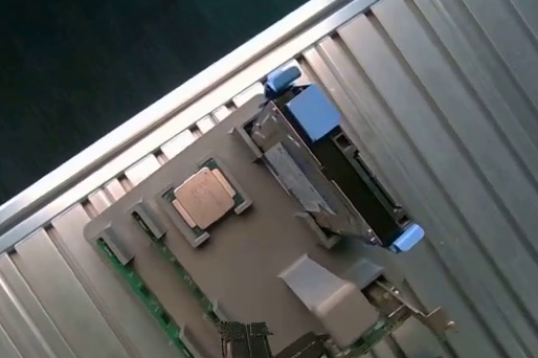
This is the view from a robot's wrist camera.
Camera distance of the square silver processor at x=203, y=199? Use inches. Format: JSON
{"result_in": 14.0}
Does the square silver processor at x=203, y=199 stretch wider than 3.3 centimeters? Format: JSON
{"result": true}
